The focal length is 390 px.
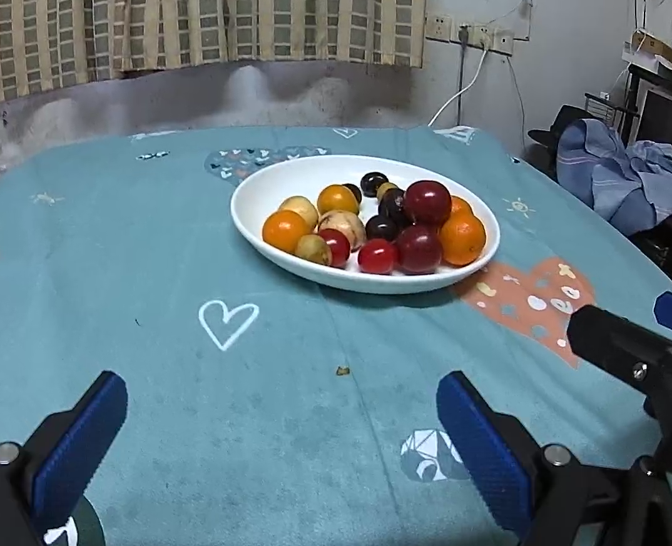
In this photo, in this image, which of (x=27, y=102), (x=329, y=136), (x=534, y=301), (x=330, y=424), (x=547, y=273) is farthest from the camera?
(x=27, y=102)

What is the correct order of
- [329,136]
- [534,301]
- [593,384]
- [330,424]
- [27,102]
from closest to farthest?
[330,424] < [593,384] < [534,301] < [329,136] < [27,102]

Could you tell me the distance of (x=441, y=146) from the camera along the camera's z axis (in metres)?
0.592

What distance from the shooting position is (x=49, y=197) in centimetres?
38.4

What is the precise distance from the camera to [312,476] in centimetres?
17.6

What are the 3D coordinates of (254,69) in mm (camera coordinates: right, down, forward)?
(-218, -584, 975)

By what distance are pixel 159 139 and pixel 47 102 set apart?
0.681 meters

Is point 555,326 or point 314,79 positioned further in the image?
point 314,79

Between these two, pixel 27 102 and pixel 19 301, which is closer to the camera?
pixel 19 301

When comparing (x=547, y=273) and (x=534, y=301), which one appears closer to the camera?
(x=534, y=301)

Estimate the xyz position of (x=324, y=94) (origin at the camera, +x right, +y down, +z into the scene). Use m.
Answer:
(-0.022, -0.532, 1.066)

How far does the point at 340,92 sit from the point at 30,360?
3.561 feet

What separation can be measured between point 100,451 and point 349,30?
99.5 cm

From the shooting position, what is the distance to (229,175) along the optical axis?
45.4 centimetres

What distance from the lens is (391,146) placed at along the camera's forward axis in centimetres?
59.8

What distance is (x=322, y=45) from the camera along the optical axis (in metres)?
0.929

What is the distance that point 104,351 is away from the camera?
222 millimetres

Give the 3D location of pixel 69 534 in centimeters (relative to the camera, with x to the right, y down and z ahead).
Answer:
(-12.3, 13.1, 12.0)

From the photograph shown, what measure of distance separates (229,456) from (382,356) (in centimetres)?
11.6

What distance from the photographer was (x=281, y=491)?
0.550ft

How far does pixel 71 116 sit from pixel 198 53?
1.546 feet

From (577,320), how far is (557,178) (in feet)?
3.688

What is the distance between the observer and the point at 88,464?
0.071 metres
